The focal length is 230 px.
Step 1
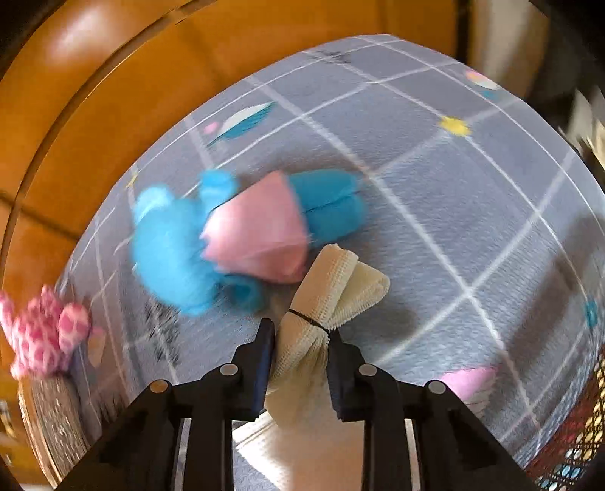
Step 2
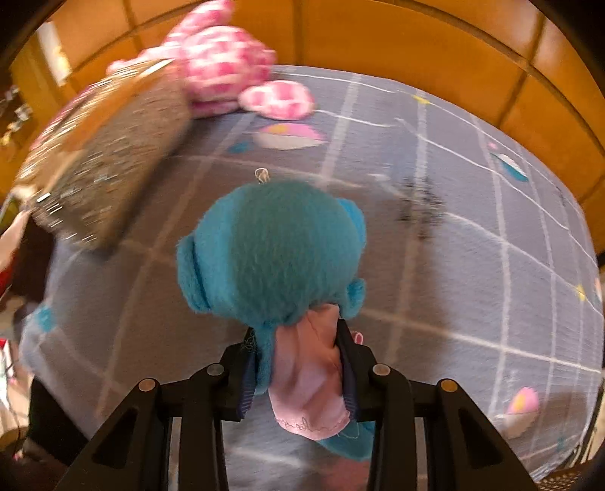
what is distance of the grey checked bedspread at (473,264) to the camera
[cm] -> approximately 15.9 centimeters
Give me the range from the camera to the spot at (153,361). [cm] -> approximately 12.7 centimeters
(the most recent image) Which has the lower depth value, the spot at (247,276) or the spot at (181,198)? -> the spot at (247,276)
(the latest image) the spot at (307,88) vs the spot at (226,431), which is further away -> the spot at (307,88)
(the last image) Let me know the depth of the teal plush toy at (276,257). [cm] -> approximately 7.1 centimeters
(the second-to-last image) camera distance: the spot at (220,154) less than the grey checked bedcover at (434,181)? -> no
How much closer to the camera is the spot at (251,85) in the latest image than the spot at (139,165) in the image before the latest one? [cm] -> 5.6 centimeters
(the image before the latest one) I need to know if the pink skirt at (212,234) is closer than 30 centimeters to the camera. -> yes
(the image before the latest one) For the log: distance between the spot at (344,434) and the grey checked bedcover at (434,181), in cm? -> approximately 16.8 centimeters
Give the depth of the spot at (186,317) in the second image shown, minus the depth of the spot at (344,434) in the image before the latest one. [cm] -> 4.2 centimeters
